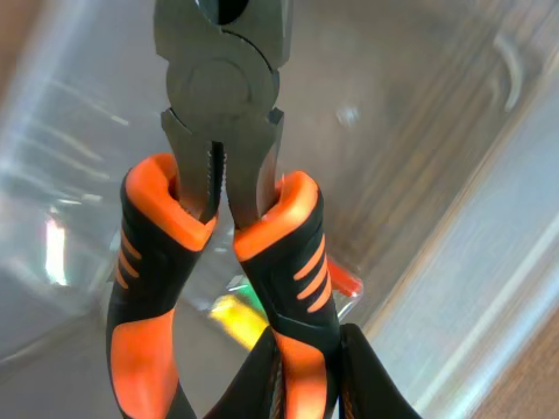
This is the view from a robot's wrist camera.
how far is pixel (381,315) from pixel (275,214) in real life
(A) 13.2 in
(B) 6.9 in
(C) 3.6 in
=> B
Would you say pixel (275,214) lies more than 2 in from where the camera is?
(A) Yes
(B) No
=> A
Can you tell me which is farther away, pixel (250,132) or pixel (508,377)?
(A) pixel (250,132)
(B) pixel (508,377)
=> B
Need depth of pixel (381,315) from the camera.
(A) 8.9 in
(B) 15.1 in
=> A
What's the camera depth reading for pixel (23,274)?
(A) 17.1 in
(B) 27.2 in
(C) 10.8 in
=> C
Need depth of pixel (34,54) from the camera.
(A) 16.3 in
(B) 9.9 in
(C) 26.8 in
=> B
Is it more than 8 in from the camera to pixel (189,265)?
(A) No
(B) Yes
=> A
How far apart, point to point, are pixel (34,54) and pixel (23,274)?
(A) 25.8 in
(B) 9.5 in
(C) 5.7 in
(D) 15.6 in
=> C
